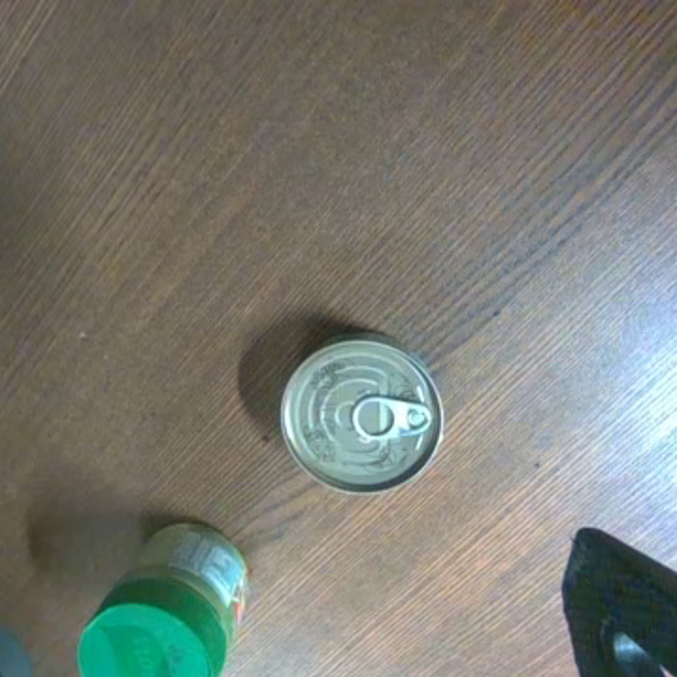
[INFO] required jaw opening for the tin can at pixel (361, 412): 8 cm
